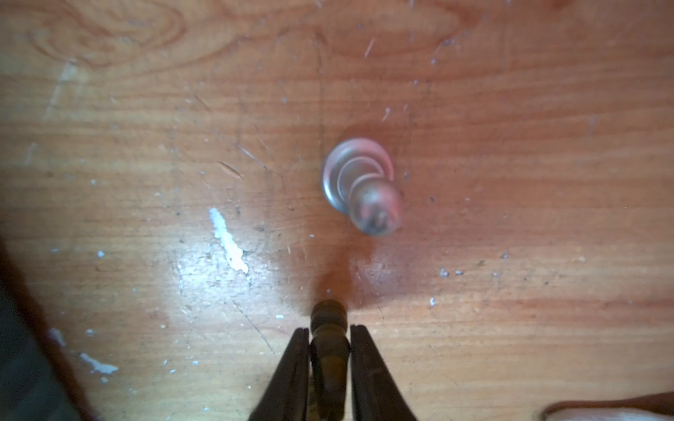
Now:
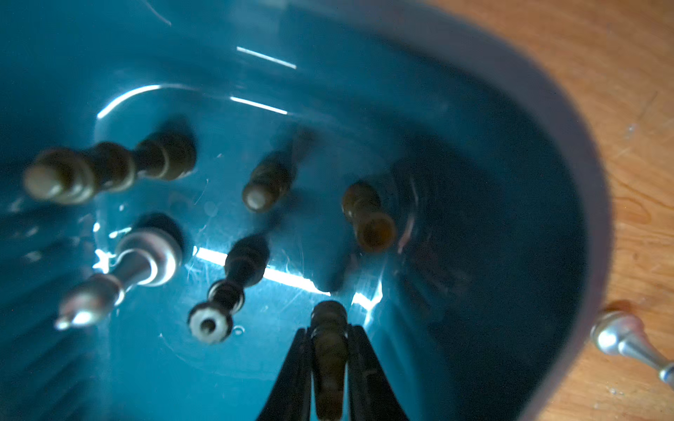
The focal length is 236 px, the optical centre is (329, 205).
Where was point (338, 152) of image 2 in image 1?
out of view
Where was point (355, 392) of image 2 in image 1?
on the gripper
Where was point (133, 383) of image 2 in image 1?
out of view
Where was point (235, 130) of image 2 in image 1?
out of view
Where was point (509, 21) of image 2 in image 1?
out of view
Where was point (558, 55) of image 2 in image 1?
out of view
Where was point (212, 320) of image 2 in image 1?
moved
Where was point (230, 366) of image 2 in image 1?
out of view
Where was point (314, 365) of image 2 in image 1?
on the gripper
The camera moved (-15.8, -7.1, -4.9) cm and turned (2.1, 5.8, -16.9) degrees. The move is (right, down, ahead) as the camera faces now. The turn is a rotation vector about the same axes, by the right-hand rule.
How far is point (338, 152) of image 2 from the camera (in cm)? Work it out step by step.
In image 1: out of view, so can't triangulate
Depth by eye ~ 9.9 cm
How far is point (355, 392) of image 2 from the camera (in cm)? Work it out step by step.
In image 1: it moves with the camera, so can't triangulate
Depth by eye ~ 5.9 cm
